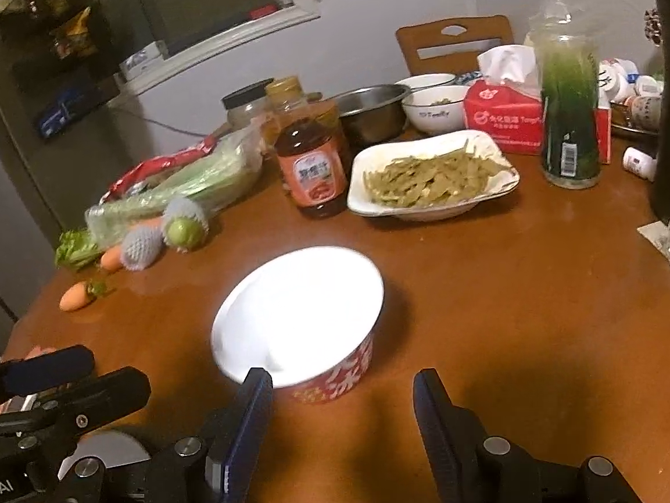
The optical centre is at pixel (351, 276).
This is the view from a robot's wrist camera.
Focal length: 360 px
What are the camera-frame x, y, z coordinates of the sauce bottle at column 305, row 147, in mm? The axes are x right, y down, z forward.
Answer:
[-40, -133, 330]
